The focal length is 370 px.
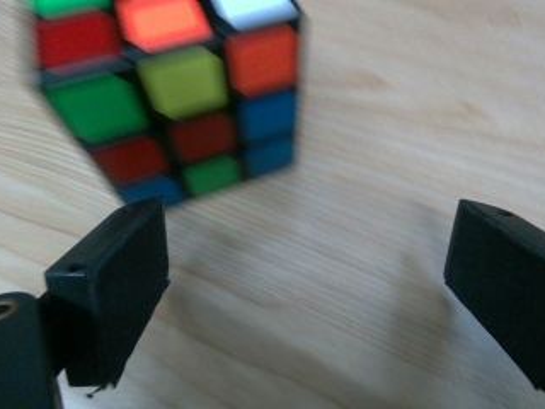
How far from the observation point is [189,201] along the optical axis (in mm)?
119

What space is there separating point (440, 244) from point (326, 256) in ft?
0.11

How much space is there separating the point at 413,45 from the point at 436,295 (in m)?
0.10

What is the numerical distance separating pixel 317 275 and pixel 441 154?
0.06 meters

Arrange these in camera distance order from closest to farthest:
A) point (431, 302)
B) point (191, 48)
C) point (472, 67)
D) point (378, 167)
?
point (191, 48) → point (431, 302) → point (378, 167) → point (472, 67)

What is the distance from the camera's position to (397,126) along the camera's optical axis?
13.3 cm

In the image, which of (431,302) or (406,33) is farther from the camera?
(406,33)

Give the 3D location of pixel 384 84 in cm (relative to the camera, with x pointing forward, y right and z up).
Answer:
(14.3, 4.3, 4.6)

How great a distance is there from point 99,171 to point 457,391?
10.5 cm

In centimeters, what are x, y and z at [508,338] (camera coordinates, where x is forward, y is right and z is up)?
(7.4, 4.7, -2.7)

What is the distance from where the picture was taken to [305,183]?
0.401 ft

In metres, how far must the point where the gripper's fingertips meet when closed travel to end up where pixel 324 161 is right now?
0.03

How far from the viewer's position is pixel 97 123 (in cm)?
7.8

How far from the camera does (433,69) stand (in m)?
0.15

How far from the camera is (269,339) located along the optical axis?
3.89 inches

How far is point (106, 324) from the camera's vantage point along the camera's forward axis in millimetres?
64

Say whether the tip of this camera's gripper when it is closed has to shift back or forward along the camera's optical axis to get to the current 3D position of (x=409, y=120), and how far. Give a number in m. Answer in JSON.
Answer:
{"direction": "forward", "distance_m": 0.022}

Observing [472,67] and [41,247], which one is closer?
[41,247]

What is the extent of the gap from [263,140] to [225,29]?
0.119 ft

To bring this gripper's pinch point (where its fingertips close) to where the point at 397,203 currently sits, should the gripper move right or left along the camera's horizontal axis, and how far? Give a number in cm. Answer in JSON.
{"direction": "right", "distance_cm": 3.2}

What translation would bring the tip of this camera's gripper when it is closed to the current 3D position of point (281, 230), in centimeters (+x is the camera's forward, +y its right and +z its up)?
(0.2, -0.5, -0.2)

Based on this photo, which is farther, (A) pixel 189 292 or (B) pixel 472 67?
(B) pixel 472 67

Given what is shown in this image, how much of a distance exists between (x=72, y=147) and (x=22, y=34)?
0.07 meters

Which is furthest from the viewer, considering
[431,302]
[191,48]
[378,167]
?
[378,167]

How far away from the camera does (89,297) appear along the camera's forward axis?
60 mm

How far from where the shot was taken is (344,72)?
0.15 meters

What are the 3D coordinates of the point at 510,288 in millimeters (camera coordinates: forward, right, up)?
(73, 47, -17)
